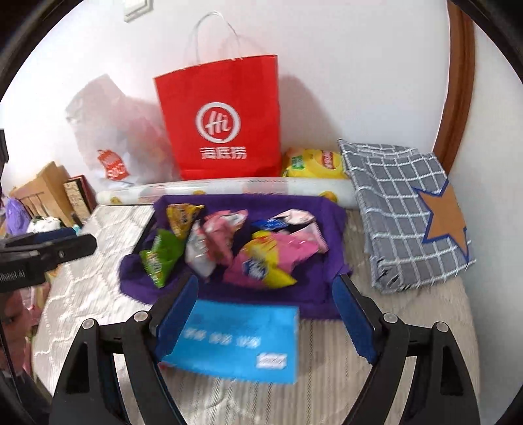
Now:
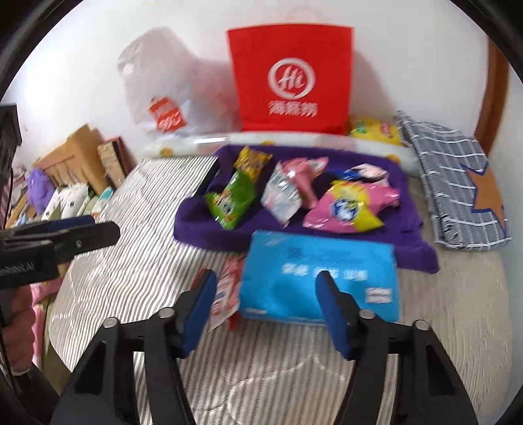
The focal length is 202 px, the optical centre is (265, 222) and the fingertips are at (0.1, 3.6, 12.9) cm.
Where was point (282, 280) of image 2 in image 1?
[184, 343]
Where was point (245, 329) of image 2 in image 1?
[173, 376]
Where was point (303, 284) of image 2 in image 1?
[201, 348]
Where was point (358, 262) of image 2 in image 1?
[254, 328]
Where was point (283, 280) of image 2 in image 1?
[185, 343]
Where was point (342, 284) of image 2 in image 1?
[234, 351]
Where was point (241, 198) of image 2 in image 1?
[167, 258]
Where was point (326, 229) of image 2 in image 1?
[243, 286]
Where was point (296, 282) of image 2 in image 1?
[195, 346]
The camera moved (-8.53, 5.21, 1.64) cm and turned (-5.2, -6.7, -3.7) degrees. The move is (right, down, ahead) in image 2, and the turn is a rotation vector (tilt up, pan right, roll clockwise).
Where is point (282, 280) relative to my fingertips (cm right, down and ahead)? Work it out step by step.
Same point in image 1: (184, 343)
Lens distortion: too large to triangulate
Depth by eye ~ 17.4 cm
Right of the camera = (x - centre x) * depth / focal length = (282 - 265) * 17.4 / 202 = 1.5 cm
Down from the camera = (y - centre y) * depth / focal length = (280 - 222) * 17.4 / 202 = 5.0 cm
Offset = (right, down, depth) - fingertips = (1.5, 5.0, 17.4) - (0.1, 3.6, 12.9) = (1.4, 1.4, 4.5) cm
Would closing now pinch that exact spot? no
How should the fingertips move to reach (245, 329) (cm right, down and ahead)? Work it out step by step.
Same point in image 1: (173, 376)
Lens distortion: too large to triangulate
Depth by eye ~ 20.0 cm
Right of the camera ~ -2.3 cm
Down from the camera ~ 11.8 cm
Offset = (right, down, depth) - fingertips = (-2.3, 11.8, 20.0) - (0.1, 3.6, 12.9) = (-2.4, 8.2, 7.1) cm
Would closing now pinch that exact spot? no
